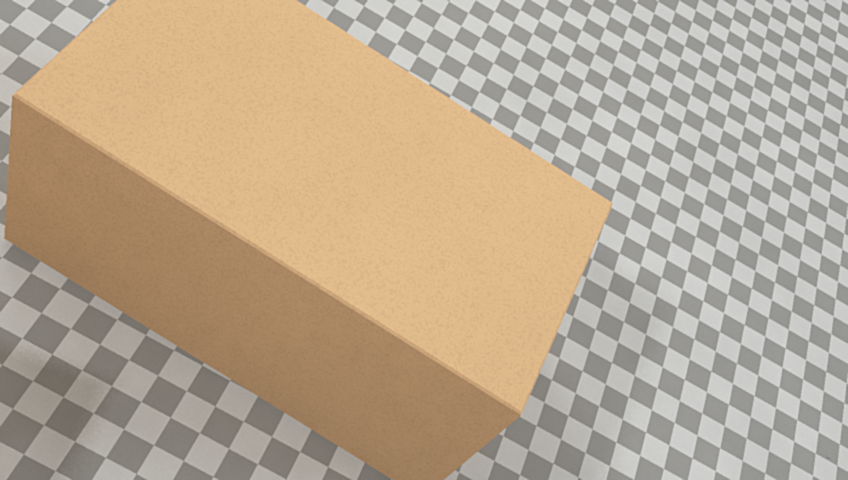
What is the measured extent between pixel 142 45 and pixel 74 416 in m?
0.133

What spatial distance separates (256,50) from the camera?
356mm

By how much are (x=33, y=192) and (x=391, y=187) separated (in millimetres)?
124

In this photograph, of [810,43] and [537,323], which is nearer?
[537,323]

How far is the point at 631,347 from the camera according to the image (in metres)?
0.466

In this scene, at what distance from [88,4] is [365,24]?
134mm

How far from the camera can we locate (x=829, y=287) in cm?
53.6

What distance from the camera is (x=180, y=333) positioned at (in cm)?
37.7

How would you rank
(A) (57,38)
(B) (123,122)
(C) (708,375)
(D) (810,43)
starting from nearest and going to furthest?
(B) (123,122), (A) (57,38), (C) (708,375), (D) (810,43)

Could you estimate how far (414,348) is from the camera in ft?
1.045

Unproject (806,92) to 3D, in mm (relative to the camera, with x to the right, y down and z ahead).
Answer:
(234, -90, 617)

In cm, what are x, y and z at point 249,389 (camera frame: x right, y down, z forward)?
(-6.7, 5.7, 38.6)

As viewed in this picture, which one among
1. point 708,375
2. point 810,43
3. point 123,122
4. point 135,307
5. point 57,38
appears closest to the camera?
point 123,122

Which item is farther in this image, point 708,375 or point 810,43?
point 810,43

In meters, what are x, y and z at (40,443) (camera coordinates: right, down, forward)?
(-0.133, 0.071, 0.350)

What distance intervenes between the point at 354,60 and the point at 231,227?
0.090m

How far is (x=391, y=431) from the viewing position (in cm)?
36.3

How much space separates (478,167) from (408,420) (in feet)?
0.308

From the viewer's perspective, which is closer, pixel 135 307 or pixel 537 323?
pixel 537 323

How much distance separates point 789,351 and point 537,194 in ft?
0.674

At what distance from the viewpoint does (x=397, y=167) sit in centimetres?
35.2

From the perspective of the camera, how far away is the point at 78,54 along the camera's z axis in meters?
0.328

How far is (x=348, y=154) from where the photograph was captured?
347 mm
